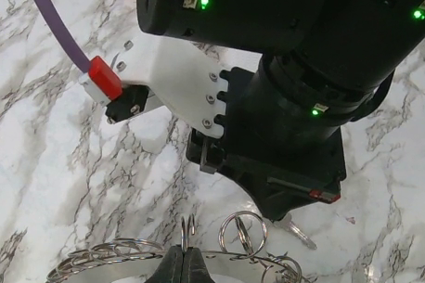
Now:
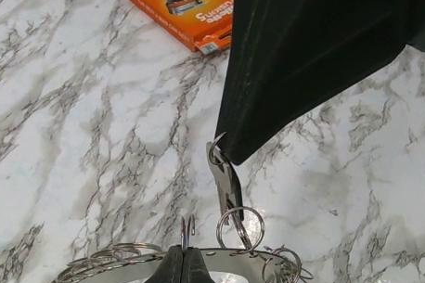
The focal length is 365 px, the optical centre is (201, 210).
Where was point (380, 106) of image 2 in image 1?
[400, 101]
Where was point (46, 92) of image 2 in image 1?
[30, 80]
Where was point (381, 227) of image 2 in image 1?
[404, 237]
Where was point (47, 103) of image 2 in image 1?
[31, 92]
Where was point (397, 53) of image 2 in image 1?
moved
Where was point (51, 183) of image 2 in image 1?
[35, 183]
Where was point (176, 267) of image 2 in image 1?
on the gripper
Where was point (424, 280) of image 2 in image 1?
out of view
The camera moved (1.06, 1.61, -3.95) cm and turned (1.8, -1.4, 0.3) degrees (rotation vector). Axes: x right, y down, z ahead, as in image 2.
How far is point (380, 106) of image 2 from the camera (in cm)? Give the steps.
Match in image 1: (400, 101)
Lens distortion: small
Corrected for the turn = (400, 101) rotated by (-1.8, 1.4, -0.3) degrees = (409, 111)
Shift in x = 409 - 380 = 29 px
Pixels from centre = 409 - 201 = 208 px
Depth = (focal length * move right - pixels from centre * move ahead) / shift = (365 * 1.06 - 208 * (-3.95)) / 29 = (386.9 - (-821.6)) / 29 = 1208.5 / 29 = 41.7 cm
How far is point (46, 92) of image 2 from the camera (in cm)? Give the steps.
Match in image 1: (30, 80)
Lens distortion: small
Corrected for the turn = (30, 80) rotated by (-1.8, 1.4, -0.3) degrees = (42, 95)
Shift in x = 42 - 46 = -4 px, too small to triangulate
Estimated depth ≈ 47.4 cm
